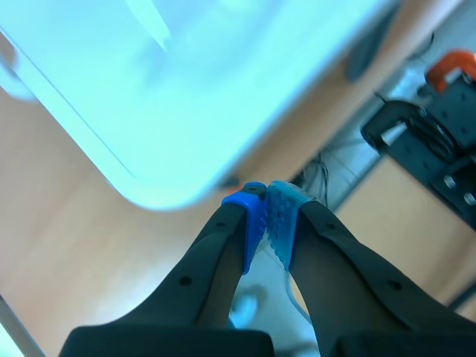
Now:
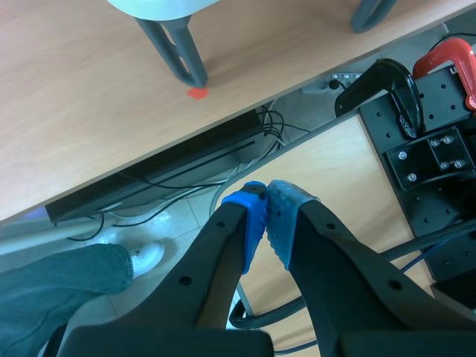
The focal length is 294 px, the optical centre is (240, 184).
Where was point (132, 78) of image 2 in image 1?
hidden
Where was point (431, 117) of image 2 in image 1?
[463, 130]
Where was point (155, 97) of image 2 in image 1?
[203, 208]
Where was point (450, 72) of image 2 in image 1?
[465, 82]
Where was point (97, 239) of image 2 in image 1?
hidden
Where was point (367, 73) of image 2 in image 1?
[380, 111]
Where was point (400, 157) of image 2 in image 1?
[447, 183]
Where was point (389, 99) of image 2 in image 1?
[412, 131]
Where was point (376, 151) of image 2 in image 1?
[421, 183]
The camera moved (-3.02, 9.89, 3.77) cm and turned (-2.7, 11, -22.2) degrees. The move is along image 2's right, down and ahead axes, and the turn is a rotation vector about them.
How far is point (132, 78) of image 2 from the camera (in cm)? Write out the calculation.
Same point in image 1: hidden, so can't triangulate
Depth ~ 41.5 cm
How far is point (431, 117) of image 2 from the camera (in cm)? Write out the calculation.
Same point in image 1: (463, 130)
Lens distortion: small
With the camera's turn undone = (463, 130) rotated by (2.7, -11, 22.2) degrees = (392, 192)
Disparity in y = 192 - 117 = 75 px
Pixels from centre = 192 - 184 = 8 px
Depth = (focal length * move down - pixels from centre * move ahead) / disparity = (294 * 9.89 - 8 * 3.77) / 75 = (2907.66 - 30.16) / 75 = 2877.5 / 75 = 38.4 cm
